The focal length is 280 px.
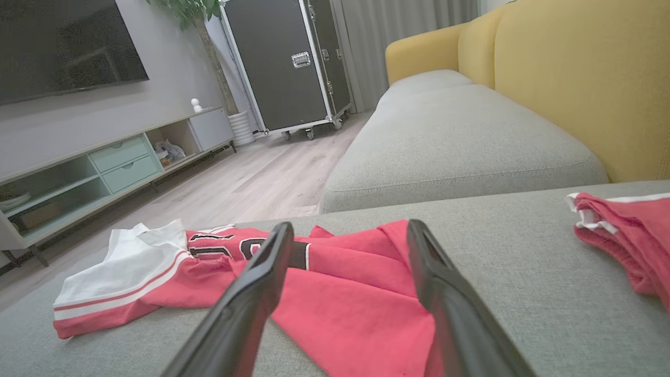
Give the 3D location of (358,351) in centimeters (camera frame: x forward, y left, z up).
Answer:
(18.0, -1.6, -10.9)

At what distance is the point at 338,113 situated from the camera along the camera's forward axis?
9.270 feet

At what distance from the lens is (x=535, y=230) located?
26.5cm

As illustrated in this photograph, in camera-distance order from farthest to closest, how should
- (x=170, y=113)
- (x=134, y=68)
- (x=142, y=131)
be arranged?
(x=170, y=113) > (x=134, y=68) > (x=142, y=131)

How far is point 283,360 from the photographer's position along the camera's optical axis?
197 mm

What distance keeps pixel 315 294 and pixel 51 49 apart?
2629mm

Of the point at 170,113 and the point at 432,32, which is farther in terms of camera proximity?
the point at 170,113

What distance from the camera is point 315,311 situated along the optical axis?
0.701 feet

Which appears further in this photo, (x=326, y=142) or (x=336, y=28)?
(x=336, y=28)

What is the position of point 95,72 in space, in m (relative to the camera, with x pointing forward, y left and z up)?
(2.094, 1.740, 0.840)

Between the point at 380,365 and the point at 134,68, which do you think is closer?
the point at 380,365

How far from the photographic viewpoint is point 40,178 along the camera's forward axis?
1707mm

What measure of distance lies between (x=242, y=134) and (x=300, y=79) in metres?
1.120

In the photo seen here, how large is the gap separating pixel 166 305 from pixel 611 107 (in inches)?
29.42

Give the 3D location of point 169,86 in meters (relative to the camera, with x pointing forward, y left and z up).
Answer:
(2.779, 1.581, 0.972)

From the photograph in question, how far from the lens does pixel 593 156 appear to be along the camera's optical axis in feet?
1.568

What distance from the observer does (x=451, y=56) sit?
7.730 feet

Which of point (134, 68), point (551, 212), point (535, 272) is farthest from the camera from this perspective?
point (134, 68)

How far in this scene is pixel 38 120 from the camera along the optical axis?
1.800 m

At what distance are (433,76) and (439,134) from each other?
1617mm

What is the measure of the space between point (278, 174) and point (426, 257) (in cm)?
195.9

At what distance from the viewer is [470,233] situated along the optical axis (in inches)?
11.11

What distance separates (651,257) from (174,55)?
3527mm
